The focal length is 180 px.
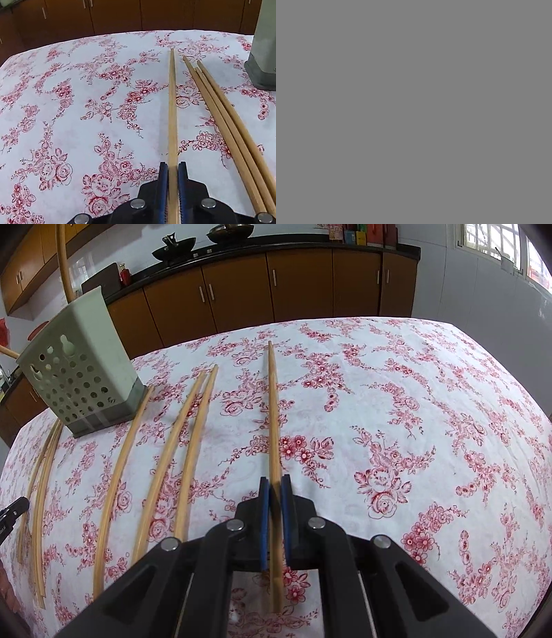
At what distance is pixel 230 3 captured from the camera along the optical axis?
102.2 cm

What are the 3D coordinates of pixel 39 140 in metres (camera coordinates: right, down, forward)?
(-0.102, 0.027, 0.165)

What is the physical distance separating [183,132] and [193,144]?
1.4 cm

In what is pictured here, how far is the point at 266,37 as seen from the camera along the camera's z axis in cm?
14.4

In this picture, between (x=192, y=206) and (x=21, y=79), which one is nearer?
(x=192, y=206)

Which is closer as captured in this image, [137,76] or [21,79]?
[137,76]

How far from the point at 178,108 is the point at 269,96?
109 millimetres

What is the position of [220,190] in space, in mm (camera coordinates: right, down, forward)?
(57, 56, 110)

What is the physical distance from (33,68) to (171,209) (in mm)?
299

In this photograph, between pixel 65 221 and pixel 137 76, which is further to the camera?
pixel 137 76

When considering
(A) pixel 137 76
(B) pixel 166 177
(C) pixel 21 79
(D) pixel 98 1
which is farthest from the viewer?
(D) pixel 98 1

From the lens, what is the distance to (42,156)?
15.2 centimetres

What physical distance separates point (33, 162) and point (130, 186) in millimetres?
97

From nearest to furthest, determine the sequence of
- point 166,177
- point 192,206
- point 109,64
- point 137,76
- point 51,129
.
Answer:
point 192,206
point 166,177
point 51,129
point 137,76
point 109,64

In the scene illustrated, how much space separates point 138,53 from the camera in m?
0.24

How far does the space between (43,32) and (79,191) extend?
164.2cm

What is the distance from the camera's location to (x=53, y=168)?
14.2 cm

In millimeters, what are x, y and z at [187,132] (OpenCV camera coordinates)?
(41, 18, 148)

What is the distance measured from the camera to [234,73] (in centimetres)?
19.5

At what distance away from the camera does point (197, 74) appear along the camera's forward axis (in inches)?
7.78

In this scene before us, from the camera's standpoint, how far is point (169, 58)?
22.7cm

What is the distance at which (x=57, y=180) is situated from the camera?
134 millimetres

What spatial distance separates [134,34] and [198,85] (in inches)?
6.35
